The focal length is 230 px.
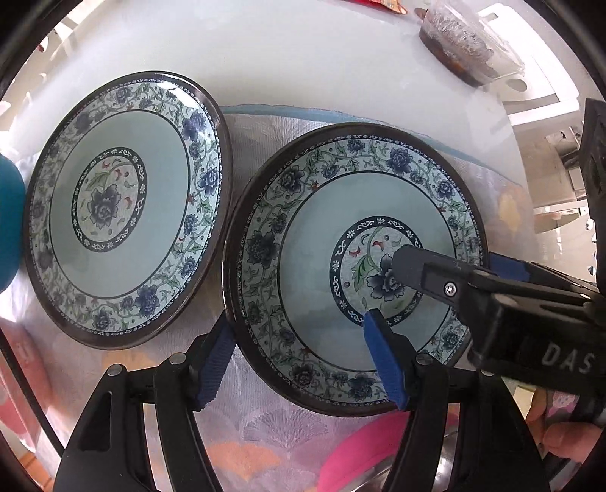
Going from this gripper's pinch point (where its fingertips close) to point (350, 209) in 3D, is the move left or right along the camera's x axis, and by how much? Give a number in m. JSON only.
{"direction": "right", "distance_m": 0.028}

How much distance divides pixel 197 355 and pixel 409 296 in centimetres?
12.1

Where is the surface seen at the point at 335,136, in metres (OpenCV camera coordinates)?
(0.019, -0.066, 0.117)

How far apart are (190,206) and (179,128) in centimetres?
5.5

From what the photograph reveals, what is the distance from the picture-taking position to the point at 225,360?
9.2cm

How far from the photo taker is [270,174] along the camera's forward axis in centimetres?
11.3

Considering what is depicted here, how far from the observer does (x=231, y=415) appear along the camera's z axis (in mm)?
126

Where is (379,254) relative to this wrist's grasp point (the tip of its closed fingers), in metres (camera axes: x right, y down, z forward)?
(0.046, -0.035, 0.001)

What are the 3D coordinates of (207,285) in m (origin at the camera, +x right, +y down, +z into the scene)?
(-0.055, 0.018, 0.128)

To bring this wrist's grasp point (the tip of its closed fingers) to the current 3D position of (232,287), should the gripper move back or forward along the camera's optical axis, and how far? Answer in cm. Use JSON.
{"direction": "back", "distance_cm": 2.4}

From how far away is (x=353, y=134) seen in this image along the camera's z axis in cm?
11.8

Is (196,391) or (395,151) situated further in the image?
(395,151)

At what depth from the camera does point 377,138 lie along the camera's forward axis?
0.121 meters

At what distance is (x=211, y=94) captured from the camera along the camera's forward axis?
12.8 centimetres

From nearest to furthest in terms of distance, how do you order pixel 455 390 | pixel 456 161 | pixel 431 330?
pixel 455 390 < pixel 431 330 < pixel 456 161

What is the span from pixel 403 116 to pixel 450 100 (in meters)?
0.087

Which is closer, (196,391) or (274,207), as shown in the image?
(196,391)

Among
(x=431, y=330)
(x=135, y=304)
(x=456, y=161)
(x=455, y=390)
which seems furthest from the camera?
(x=456, y=161)

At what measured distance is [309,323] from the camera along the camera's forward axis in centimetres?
12.6

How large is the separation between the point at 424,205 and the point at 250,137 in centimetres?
12.0

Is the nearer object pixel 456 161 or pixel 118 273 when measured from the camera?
pixel 118 273

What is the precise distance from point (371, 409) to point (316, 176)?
5.58 inches

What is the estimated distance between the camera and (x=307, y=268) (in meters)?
0.127

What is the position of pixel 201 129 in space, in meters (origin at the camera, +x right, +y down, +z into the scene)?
(-0.059, -0.075, 0.116)

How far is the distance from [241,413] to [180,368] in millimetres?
91

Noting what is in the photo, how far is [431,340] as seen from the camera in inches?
5.17

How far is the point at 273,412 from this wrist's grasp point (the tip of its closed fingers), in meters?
0.074
